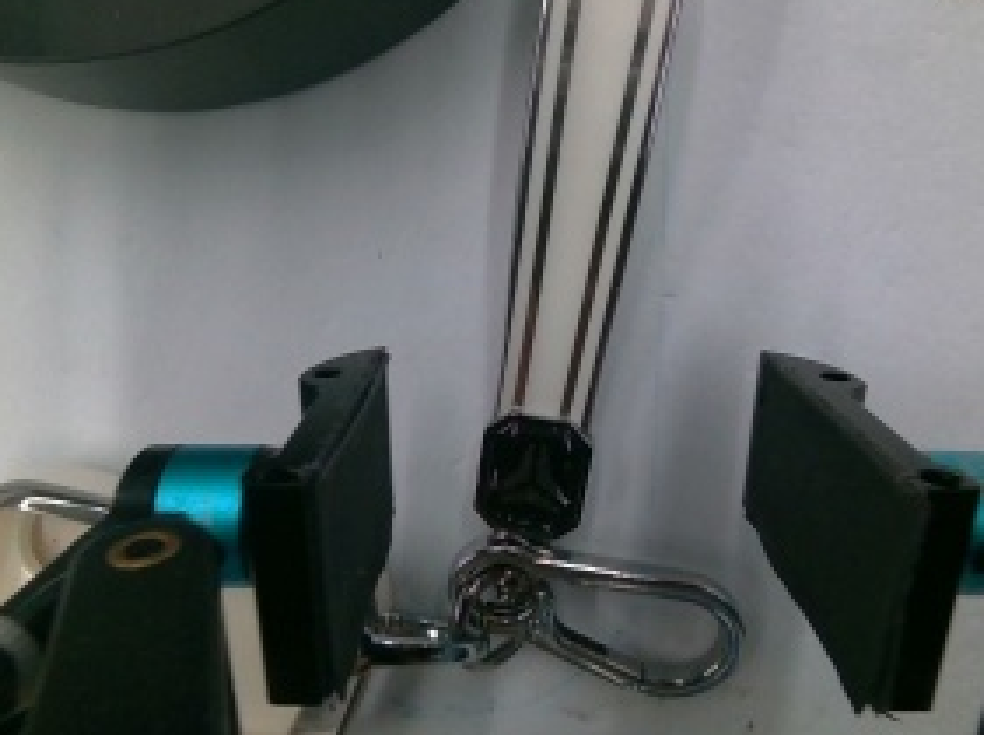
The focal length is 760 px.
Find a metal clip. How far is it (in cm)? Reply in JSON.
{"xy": [509, 572], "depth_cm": 11.4}
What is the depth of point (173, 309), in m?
0.125
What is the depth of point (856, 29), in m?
0.108
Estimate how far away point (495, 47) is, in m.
0.114
